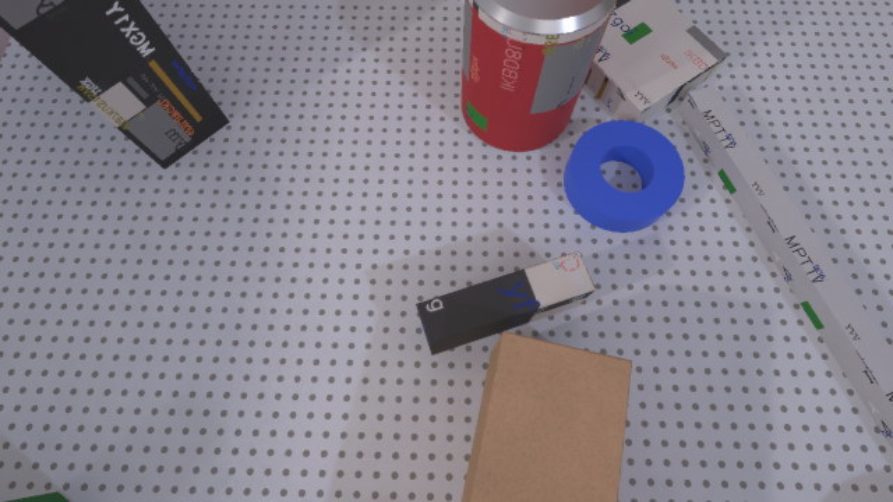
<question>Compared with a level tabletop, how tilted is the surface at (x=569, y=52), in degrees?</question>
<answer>90</answer>
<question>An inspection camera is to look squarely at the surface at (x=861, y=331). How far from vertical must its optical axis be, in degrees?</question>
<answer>0</answer>
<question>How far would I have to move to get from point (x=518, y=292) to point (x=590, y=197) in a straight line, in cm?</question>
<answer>8.3</answer>
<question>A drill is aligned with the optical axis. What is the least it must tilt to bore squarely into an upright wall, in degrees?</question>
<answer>71</answer>
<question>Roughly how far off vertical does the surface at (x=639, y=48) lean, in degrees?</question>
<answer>90</answer>
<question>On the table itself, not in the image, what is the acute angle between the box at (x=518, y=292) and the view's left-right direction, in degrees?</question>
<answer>18</answer>
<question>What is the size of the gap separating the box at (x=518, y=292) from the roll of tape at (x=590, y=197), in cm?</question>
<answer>3.8</answer>
